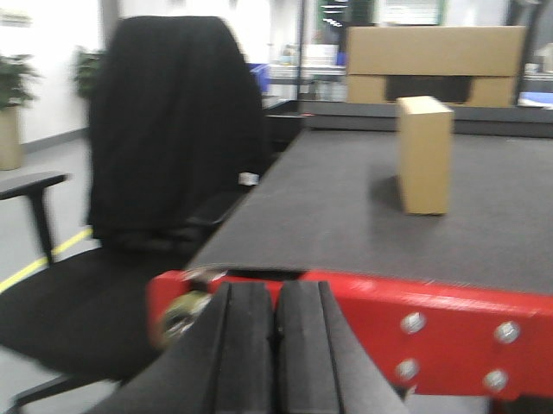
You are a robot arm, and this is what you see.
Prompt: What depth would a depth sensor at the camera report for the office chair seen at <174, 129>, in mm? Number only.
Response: 1181

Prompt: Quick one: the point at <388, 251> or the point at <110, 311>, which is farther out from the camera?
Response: point at <110, 311>

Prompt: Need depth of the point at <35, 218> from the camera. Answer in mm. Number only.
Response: 1197

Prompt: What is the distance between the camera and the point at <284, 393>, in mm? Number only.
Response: 70

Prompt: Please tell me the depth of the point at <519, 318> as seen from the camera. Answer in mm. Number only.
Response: 362

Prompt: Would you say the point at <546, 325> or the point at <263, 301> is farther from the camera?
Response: point at <546, 325>

